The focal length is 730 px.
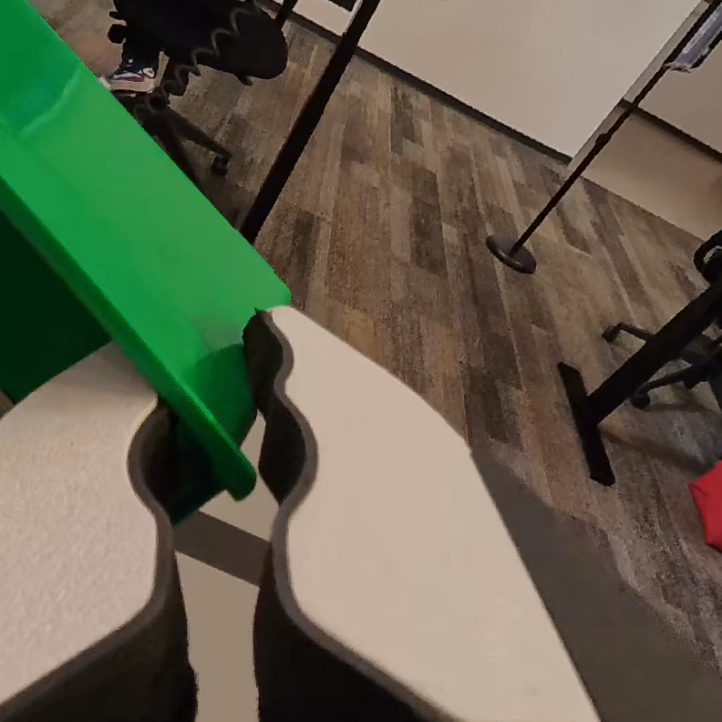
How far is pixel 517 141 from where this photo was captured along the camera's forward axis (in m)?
4.858

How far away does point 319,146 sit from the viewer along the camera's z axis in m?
3.233

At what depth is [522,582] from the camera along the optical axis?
0.265ft

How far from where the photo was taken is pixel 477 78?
4.584m

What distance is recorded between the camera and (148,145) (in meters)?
0.169

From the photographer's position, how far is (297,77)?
3740 millimetres

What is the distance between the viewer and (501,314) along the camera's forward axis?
2.946 meters

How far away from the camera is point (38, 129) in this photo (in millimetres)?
123
